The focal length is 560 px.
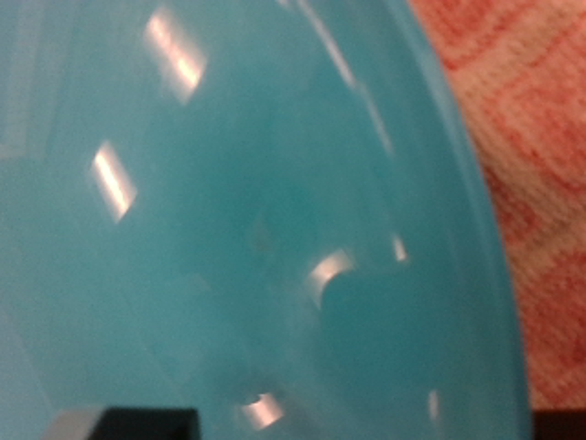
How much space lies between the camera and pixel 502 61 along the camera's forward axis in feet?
0.240

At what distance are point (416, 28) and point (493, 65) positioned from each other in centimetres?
1.2

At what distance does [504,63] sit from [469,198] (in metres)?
0.018

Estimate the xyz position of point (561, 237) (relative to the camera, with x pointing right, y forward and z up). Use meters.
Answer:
(0.033, 0.073, -0.002)

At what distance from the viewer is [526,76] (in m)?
0.072

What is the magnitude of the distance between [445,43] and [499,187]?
0.068ft

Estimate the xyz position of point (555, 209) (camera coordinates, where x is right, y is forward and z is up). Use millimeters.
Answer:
(32, 72, 1)

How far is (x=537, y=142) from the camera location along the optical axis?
72 mm

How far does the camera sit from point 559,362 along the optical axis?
0.076 m

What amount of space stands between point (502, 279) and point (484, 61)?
29 mm

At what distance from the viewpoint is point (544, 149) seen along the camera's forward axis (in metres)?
0.072

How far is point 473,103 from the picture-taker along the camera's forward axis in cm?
7.5

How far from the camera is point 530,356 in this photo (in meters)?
0.077

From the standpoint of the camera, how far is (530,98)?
72 millimetres

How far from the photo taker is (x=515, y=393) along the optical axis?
0.256ft

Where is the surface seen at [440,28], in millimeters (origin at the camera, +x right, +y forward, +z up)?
(19, 77, 26)
